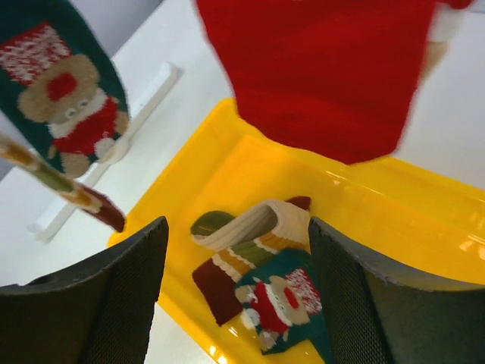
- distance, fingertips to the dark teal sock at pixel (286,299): 17.9 centimeters
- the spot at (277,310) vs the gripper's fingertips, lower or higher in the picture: lower
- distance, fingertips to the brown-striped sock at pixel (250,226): 15.6 centimeters
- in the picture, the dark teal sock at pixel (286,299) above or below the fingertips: below
